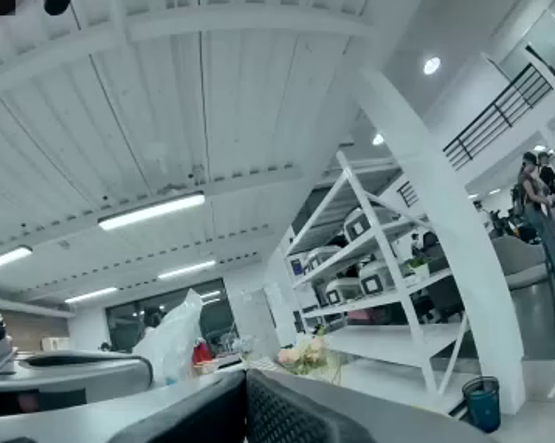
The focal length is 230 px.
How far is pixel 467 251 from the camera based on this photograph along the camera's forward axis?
1277mm

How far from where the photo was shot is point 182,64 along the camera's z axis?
1.48 meters

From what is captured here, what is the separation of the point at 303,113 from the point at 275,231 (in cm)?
283.7

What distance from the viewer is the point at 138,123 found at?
1.74m

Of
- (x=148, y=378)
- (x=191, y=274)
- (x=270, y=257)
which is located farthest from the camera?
(x=270, y=257)

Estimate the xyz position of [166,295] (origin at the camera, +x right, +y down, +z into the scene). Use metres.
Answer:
(-2.385, 1.554, 4.534)

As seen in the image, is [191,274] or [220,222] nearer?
[220,222]

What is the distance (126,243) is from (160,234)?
23.63 inches

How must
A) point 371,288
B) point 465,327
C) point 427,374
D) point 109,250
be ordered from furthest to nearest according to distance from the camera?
point 109,250, point 371,288, point 465,327, point 427,374

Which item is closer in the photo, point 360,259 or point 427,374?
point 427,374

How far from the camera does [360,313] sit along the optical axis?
13.169ft

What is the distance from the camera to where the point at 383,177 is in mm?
1821

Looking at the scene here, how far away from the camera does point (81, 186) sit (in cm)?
197.7

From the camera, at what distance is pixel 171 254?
4313 mm

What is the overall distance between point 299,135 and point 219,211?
1.68m

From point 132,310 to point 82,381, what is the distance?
17.710 ft

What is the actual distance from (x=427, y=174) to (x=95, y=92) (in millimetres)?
2371

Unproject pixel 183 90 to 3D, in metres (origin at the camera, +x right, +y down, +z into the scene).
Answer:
(-0.703, -1.049, 1.673)

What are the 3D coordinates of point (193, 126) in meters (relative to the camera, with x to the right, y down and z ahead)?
(-0.747, -0.888, 2.023)

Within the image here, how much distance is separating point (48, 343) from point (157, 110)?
222.17 inches

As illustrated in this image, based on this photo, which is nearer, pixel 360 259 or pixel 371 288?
pixel 371 288

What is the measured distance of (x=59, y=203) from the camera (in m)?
1.99

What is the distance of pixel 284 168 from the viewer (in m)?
3.16
